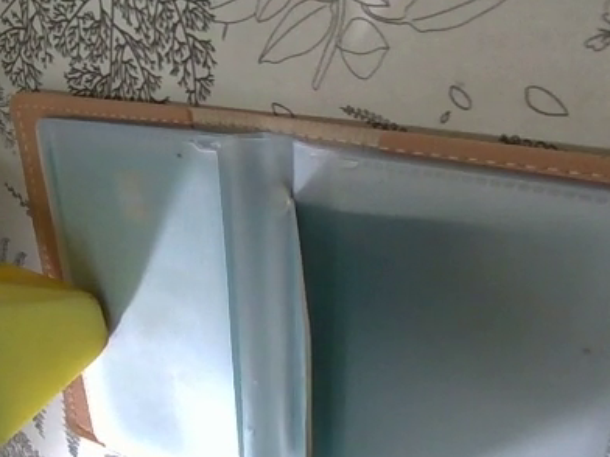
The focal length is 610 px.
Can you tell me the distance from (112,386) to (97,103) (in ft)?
0.243

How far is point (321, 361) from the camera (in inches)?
4.72

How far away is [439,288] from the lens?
0.348 ft

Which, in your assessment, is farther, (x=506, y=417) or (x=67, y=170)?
(x=67, y=170)

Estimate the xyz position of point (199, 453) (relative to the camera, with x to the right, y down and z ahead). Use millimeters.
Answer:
(-26, 57, 148)

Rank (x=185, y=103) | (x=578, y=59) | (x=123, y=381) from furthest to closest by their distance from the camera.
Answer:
1. (x=123, y=381)
2. (x=185, y=103)
3. (x=578, y=59)

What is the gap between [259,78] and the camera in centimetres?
12.0

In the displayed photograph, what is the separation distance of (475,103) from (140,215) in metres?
0.074

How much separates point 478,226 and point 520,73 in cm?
2.4

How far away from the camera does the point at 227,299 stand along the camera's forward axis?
12.6 centimetres

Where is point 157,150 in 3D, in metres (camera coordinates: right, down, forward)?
(-0.030, -0.016, 0.125)

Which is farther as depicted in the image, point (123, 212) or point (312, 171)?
point (123, 212)

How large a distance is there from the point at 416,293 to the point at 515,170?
0.027 m

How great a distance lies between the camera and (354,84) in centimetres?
11.0

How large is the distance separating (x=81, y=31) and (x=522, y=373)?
11.8 cm

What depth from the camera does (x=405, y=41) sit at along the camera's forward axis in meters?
0.103

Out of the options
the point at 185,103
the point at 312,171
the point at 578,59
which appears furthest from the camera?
the point at 185,103

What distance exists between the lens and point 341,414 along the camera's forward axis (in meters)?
0.121

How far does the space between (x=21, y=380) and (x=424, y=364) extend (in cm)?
8.9

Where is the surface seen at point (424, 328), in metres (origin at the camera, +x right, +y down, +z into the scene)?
(0.021, 0.018, 0.108)

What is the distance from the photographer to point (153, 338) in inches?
5.66

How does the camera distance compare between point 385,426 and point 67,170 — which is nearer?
point 385,426

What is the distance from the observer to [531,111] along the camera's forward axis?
0.313 feet
